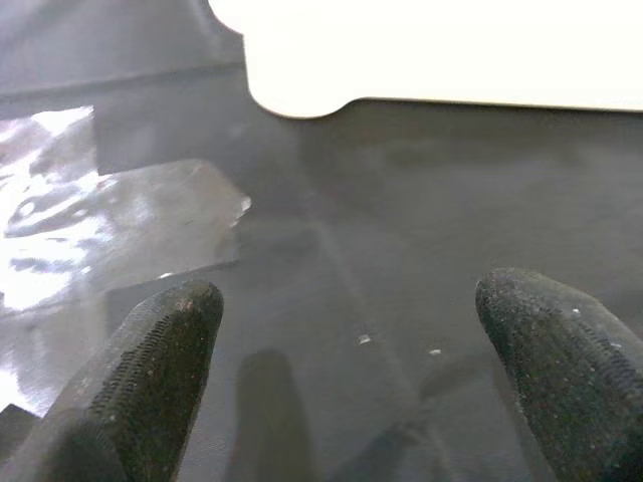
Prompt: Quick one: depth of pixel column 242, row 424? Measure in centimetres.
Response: Around 12.4 centimetres

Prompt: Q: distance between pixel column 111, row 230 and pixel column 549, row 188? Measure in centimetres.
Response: Around 19.4 centimetres

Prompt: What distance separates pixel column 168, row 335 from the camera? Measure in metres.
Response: Around 0.071 metres

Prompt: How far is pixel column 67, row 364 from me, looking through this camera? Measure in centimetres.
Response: Around 12.8 centimetres

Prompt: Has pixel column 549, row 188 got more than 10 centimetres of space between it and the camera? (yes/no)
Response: Yes

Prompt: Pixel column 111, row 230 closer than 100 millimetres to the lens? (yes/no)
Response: No

